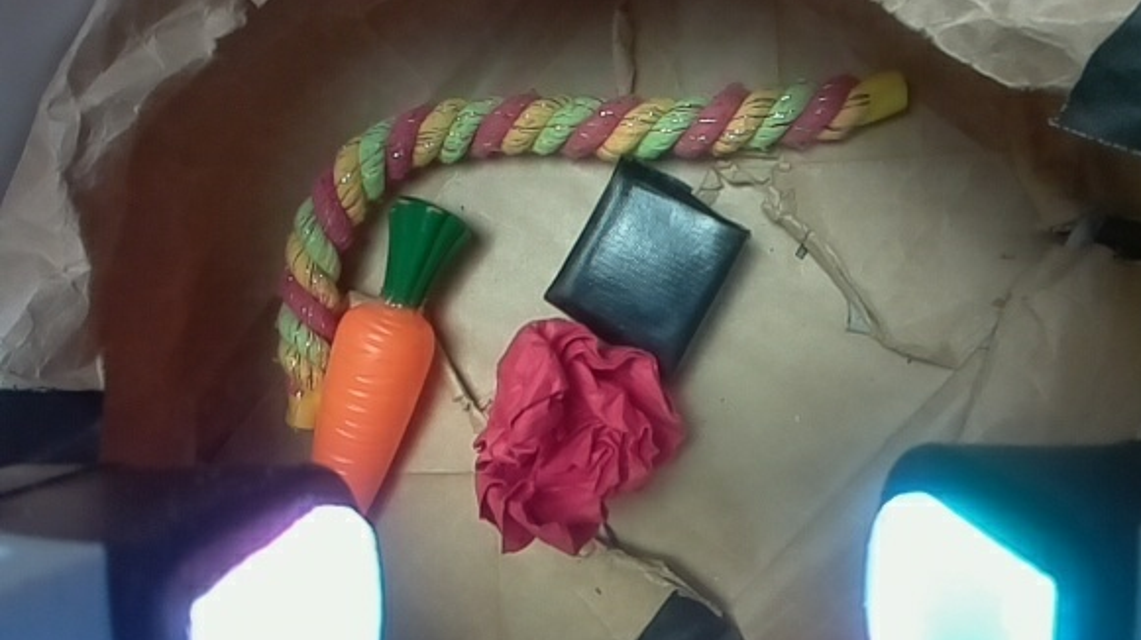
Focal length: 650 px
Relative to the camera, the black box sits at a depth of 178 millimetres.
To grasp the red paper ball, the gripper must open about 45 millimetres.
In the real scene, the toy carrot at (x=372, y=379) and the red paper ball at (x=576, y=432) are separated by 67 millimetres, point to point.
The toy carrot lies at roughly 189 millimetres from the camera.
